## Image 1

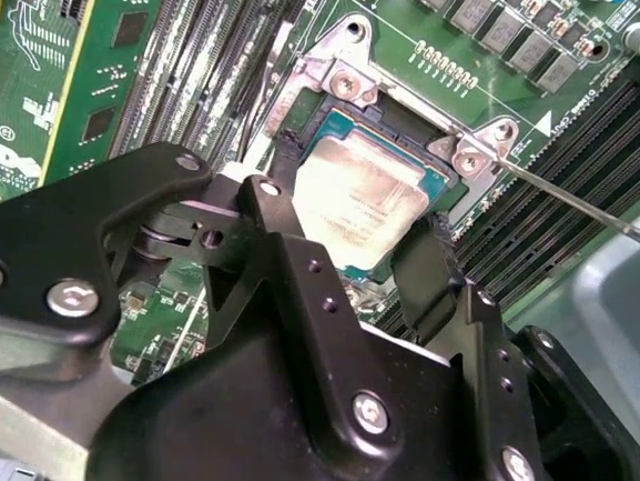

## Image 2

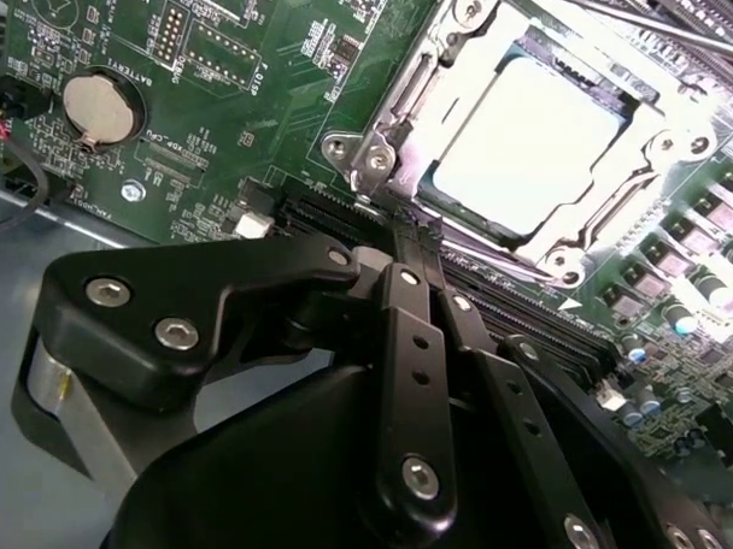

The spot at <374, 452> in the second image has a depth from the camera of 2.5 inches.
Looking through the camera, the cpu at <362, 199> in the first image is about 5.7 inches away.
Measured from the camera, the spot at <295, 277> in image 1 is 3.1 inches away.
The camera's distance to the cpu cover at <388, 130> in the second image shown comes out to 5.5 inches.
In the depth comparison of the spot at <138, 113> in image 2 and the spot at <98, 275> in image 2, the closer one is the spot at <98, 275> in image 2.
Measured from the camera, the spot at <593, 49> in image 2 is 5.0 inches away.
